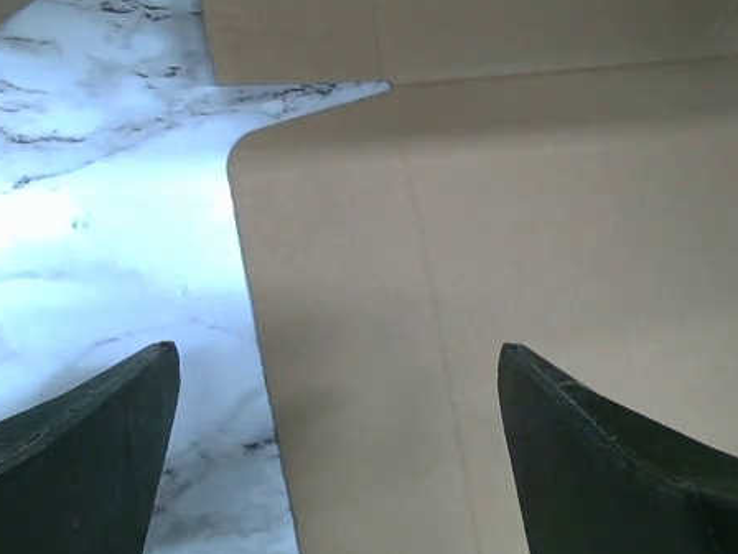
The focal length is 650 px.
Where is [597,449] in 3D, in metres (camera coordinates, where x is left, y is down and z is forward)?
(-0.031, 0.024, 0.089)

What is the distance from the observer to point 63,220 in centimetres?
16.6

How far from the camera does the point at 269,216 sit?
0.619 ft

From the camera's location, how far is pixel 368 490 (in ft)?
0.64

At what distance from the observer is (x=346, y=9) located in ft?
0.67

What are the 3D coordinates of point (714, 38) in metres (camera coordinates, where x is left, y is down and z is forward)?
(-0.147, -0.102, 0.275)

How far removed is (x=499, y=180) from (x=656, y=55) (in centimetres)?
9.6

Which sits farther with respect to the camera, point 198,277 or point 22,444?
point 198,277

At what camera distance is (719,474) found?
76 millimetres

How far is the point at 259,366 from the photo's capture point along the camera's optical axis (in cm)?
18.5

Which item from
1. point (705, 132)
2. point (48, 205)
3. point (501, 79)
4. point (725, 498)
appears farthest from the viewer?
point (705, 132)

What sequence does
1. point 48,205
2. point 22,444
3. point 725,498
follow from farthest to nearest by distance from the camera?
1. point 48,205
2. point 22,444
3. point 725,498

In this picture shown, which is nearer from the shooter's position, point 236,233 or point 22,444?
point 22,444

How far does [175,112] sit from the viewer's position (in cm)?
18.0

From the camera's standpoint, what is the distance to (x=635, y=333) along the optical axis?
24.5cm

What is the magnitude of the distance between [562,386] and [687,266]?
0.17 m

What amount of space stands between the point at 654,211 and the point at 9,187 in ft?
0.73

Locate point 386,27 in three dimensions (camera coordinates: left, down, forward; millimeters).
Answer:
(-6, -81, 209)

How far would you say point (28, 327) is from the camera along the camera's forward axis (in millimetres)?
161

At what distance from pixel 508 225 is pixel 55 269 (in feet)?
0.47

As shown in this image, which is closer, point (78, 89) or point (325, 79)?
point (78, 89)

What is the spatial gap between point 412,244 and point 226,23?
8.7 cm

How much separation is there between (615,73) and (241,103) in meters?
0.15
